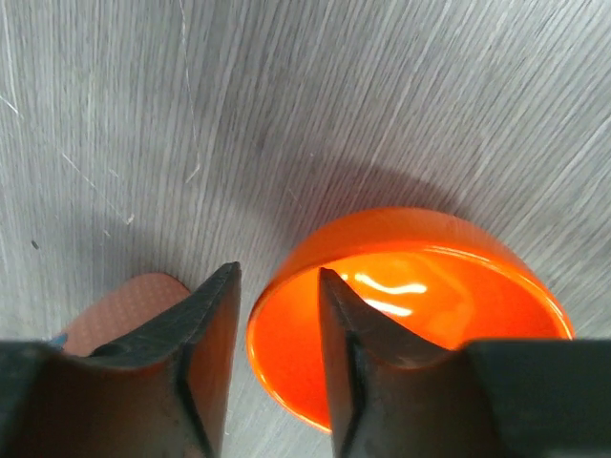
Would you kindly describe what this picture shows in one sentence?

A gripper's dark fingers reach towards a glossy orange bowl-like container on a scratched grey surface, with part of a rounded pinkish-brown object at the lower left.

How far back from the spot at column 514, row 173 is the spot at column 245, row 215 along the optical axis, in meters? Leave out the unit.

0.029

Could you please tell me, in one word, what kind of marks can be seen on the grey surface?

Scratches

Is the orange bowl at pixel column 412, row 287 farther from the camera than the spot at column 338, row 396, or is it the other way around?

orange bowl at pixel column 412, row 287

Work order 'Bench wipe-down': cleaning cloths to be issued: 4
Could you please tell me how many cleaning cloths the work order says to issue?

The work order says to issue 4 cleaning cloths.

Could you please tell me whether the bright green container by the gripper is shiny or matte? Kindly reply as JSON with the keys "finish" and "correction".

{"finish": "shiny", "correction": "The container is orange, not green."}

